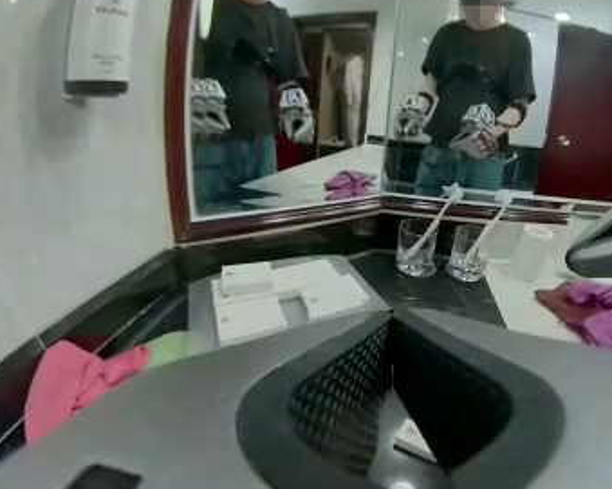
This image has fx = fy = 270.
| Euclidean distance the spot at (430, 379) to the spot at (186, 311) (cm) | 44 |
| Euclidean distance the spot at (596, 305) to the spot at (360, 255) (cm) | 47 |
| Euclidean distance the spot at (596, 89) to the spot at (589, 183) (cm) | 74 |
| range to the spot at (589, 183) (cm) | 130 |
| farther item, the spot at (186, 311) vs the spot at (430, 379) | spot at (186, 311) |
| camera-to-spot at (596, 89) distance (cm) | 98 |
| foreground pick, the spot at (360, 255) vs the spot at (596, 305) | spot at (596, 305) |
